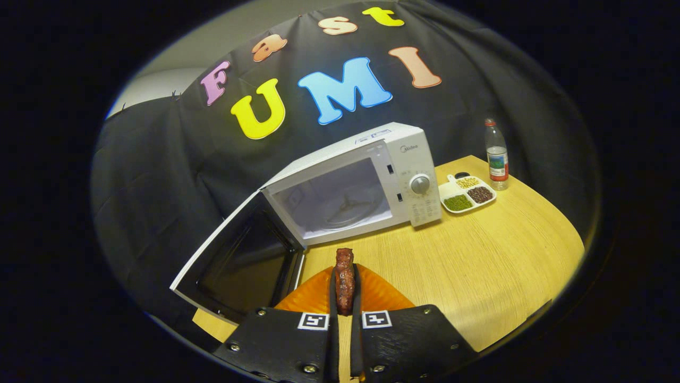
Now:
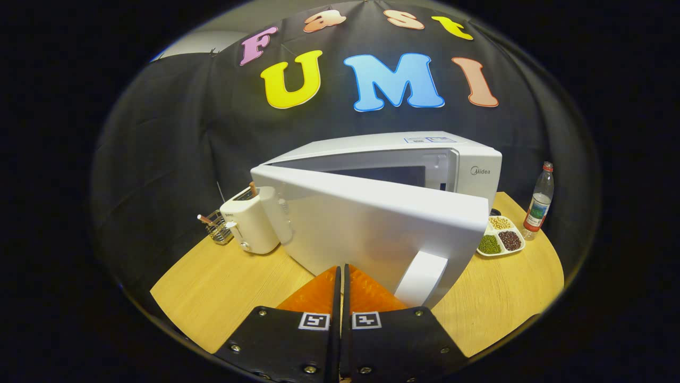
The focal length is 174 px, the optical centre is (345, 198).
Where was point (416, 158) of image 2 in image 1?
[363, 153]
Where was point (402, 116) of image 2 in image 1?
[359, 119]
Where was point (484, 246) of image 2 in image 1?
[454, 205]
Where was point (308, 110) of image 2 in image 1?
[282, 135]
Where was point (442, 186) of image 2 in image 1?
[389, 167]
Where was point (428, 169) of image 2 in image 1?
[373, 158]
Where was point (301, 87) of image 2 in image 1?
[270, 116]
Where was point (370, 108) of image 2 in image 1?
[332, 119]
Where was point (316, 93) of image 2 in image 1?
[284, 119]
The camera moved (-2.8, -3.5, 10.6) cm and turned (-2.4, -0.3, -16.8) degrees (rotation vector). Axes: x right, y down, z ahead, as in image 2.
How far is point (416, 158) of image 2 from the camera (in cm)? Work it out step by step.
Same point in image 1: (363, 153)
Lens distortion: too large to triangulate
Depth by eye ≈ 20.1 cm
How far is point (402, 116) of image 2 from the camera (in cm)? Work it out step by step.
Same point in image 1: (359, 119)
Lens distortion: too large to triangulate
Depth by eye ≈ 53.8 cm
